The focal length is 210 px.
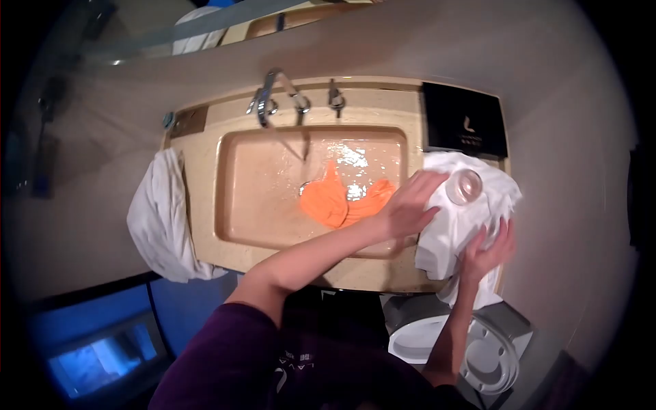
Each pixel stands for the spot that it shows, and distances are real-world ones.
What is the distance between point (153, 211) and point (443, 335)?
0.859 metres

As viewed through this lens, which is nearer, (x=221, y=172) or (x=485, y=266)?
(x=485, y=266)

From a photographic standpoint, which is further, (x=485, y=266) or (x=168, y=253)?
(x=168, y=253)

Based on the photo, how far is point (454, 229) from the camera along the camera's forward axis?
0.457m

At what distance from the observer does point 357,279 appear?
0.520 m

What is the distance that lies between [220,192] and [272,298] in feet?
1.719

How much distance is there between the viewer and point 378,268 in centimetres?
50.8

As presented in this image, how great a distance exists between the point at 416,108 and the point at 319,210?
409mm

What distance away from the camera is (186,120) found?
64.5cm

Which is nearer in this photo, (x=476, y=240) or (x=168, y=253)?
(x=476, y=240)

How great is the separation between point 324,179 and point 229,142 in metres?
0.362

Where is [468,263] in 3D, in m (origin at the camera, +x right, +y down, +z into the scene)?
(0.293, 0.128, 0.335)

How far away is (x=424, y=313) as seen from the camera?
1178 millimetres

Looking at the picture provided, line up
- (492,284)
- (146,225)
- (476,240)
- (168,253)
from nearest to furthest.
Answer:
(476,240), (492,284), (146,225), (168,253)

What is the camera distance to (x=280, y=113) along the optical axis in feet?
1.870

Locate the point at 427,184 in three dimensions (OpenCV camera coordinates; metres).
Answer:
(0.184, -0.026, 0.338)

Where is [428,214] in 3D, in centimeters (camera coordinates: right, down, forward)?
(20.0, 2.8, 36.3)

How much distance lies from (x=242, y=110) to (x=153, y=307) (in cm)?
262.9

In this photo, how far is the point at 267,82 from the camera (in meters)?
0.355

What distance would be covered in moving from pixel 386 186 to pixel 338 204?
15.2cm

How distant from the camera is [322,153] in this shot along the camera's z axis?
0.653m

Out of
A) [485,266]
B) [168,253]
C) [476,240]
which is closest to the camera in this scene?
[485,266]

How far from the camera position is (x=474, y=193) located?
421 mm
